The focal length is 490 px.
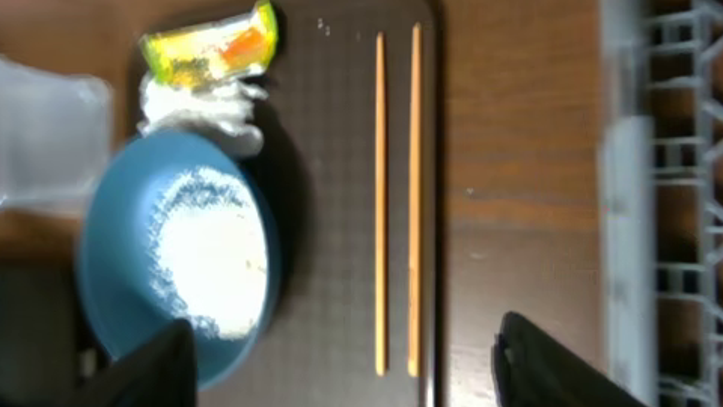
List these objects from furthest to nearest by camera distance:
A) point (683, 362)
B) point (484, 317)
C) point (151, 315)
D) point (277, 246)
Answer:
point (151, 315) → point (277, 246) → point (484, 317) → point (683, 362)

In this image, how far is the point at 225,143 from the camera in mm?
383

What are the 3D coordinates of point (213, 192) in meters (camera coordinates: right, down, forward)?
(-0.128, -0.010, 0.413)

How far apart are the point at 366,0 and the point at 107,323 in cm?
33.9

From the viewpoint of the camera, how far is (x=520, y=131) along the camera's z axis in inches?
12.38

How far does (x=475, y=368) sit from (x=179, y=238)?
0.268 m

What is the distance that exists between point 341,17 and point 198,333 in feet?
0.945

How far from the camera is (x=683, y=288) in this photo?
26.9 centimetres

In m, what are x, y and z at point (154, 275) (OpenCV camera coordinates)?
(-0.190, 0.065, 0.441)

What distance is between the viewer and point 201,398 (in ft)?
1.417

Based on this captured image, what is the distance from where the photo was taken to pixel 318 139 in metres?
0.374

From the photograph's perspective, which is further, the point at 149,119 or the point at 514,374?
the point at 149,119

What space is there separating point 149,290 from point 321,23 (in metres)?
0.281

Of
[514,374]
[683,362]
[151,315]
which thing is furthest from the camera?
[151,315]

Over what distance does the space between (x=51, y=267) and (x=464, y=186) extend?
454 mm

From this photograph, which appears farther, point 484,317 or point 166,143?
point 166,143

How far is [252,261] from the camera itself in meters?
0.394

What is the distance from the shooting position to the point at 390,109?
348 millimetres

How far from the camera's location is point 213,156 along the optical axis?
0.387 meters

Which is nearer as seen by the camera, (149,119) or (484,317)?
(484,317)

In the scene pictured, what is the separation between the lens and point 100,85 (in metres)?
0.477

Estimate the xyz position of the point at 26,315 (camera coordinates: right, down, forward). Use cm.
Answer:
(-38.2, 12.8, 54.0)

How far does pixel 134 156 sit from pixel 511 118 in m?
0.302
